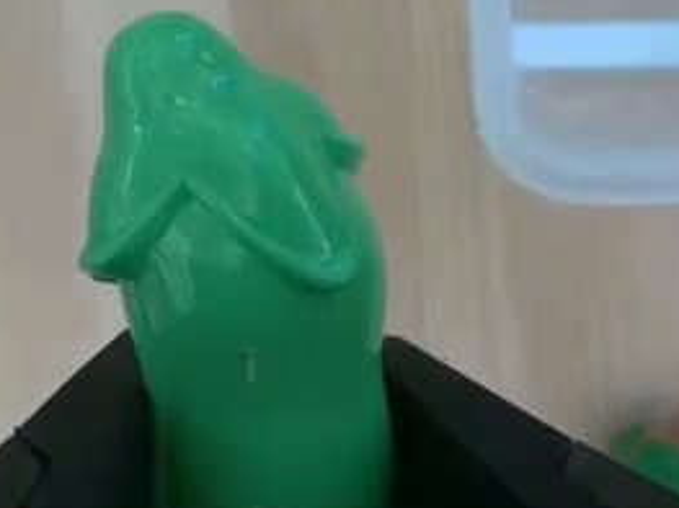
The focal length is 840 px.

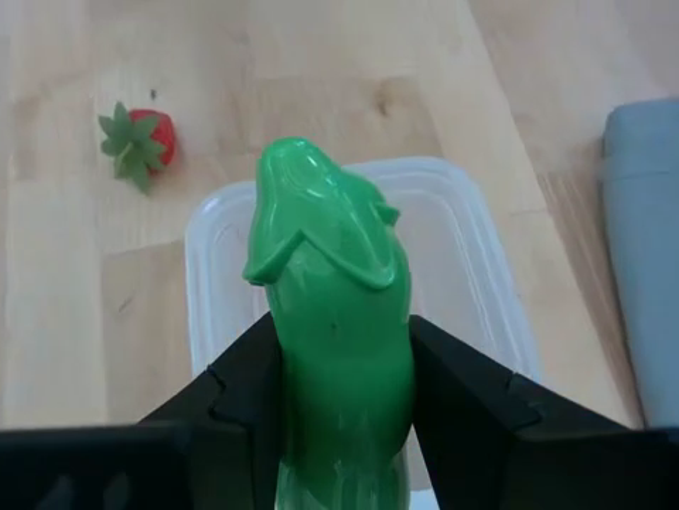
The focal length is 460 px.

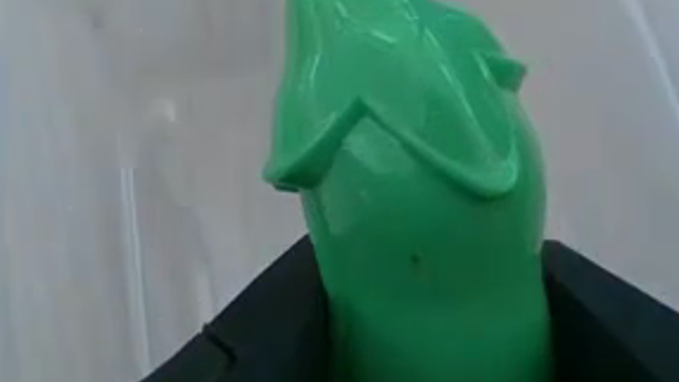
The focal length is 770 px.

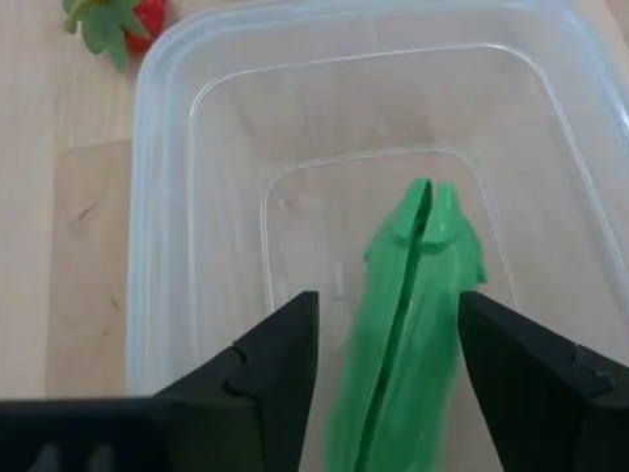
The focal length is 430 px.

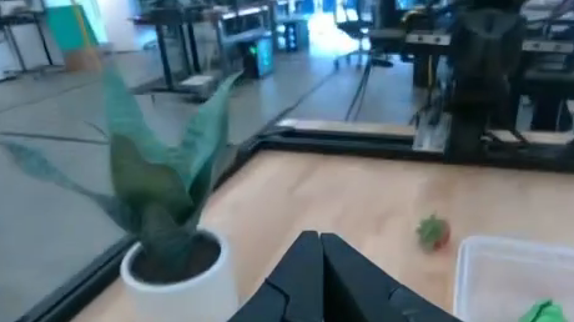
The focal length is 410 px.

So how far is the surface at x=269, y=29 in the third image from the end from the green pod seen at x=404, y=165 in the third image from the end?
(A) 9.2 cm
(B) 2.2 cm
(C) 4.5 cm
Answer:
(A)
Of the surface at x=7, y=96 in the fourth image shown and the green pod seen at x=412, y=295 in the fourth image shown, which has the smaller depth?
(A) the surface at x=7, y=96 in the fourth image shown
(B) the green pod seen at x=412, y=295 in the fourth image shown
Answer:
(B)
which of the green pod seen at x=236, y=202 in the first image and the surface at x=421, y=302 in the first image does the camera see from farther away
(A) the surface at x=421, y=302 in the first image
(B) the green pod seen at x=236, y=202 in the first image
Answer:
(A)
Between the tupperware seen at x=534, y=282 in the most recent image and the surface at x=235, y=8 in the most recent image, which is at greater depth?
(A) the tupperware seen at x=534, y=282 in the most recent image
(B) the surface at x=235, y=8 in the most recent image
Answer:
(B)
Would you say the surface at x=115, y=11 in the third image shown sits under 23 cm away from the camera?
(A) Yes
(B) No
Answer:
(A)
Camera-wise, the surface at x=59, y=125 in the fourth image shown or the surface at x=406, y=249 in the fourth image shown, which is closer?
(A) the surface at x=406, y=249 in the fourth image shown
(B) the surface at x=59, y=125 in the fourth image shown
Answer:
(A)
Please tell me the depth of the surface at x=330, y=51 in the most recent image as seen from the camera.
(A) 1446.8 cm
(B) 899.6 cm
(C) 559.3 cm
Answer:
(C)
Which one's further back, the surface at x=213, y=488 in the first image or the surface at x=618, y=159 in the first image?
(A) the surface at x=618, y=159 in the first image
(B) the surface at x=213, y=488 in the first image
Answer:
(A)
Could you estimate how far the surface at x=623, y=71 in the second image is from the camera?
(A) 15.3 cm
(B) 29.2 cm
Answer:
(B)
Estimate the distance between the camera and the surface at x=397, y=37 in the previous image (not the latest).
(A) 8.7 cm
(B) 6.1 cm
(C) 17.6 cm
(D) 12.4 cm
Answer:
(D)
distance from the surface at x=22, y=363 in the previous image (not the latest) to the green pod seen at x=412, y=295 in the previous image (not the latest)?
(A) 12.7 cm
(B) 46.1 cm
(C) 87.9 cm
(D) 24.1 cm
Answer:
(A)
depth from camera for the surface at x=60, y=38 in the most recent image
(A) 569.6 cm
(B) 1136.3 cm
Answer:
(A)
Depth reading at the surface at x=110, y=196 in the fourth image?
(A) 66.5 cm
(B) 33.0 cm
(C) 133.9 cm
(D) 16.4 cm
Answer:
(D)
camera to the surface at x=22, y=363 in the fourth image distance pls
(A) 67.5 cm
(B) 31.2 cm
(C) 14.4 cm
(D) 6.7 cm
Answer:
(C)
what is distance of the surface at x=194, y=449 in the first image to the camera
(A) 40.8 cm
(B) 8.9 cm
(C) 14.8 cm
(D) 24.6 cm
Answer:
(B)
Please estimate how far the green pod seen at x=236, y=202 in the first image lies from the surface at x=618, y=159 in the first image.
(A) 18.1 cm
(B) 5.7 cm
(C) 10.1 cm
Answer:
(A)
